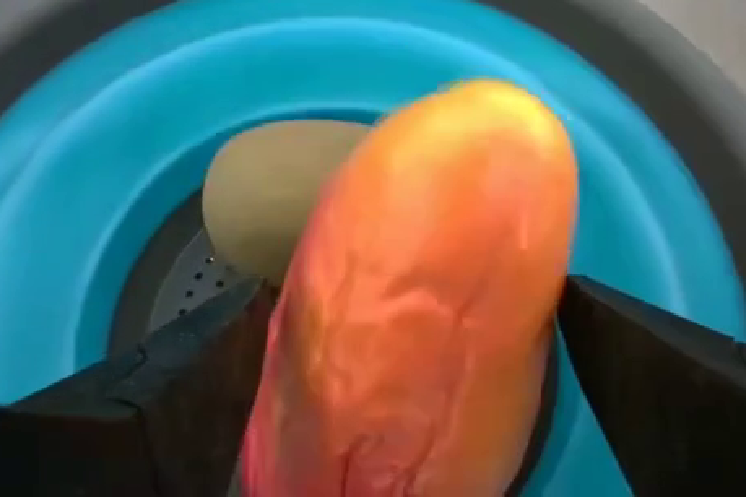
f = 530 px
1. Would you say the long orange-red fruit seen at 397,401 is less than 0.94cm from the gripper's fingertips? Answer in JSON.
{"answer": false}
